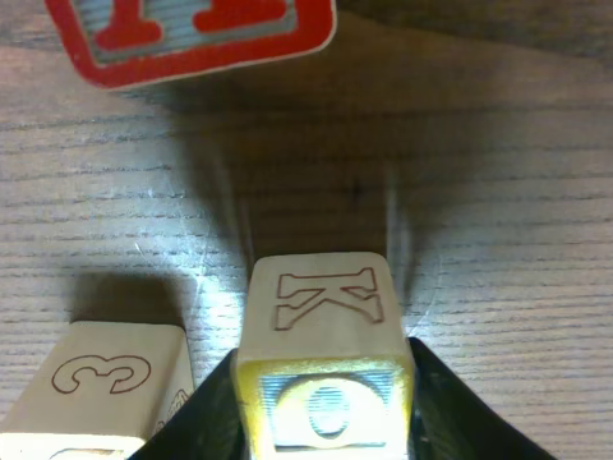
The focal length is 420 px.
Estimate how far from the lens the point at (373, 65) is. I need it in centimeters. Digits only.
7.3

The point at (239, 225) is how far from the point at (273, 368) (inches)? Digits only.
1.3

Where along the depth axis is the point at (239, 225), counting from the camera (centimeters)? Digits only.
9.0

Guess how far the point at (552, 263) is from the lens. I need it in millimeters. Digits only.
95

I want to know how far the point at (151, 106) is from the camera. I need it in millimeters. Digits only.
78

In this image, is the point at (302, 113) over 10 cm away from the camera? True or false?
false

